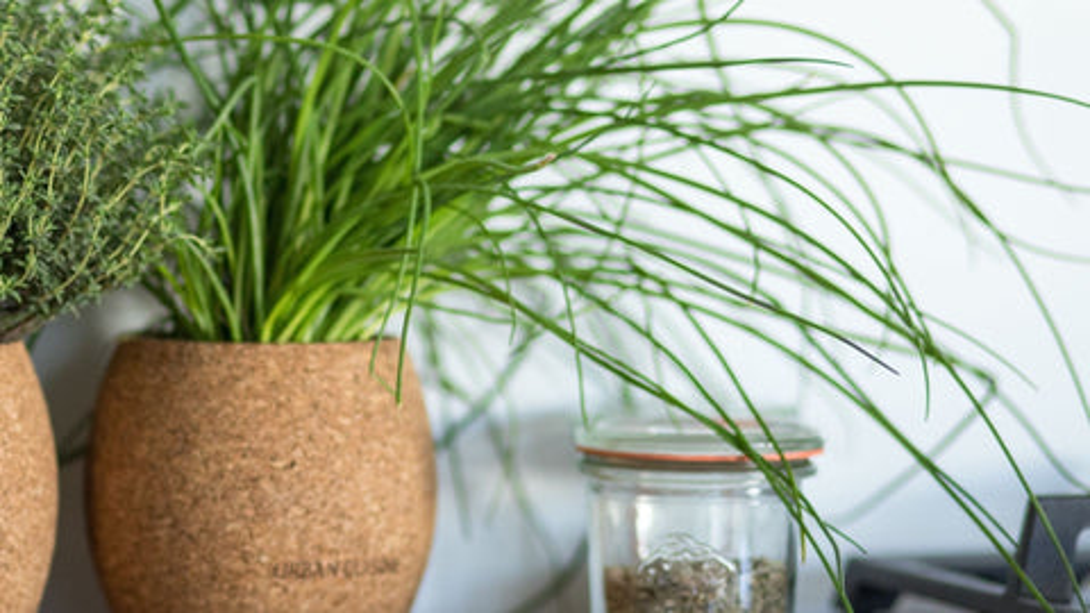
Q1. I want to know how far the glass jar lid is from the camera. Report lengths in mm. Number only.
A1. 622

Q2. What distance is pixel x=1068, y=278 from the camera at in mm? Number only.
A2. 717

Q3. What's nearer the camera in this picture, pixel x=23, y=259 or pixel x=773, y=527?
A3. pixel x=23, y=259

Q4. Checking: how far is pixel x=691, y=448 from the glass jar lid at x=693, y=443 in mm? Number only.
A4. 5

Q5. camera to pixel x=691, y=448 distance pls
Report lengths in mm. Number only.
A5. 617

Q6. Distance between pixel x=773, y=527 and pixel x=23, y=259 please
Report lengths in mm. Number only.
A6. 266

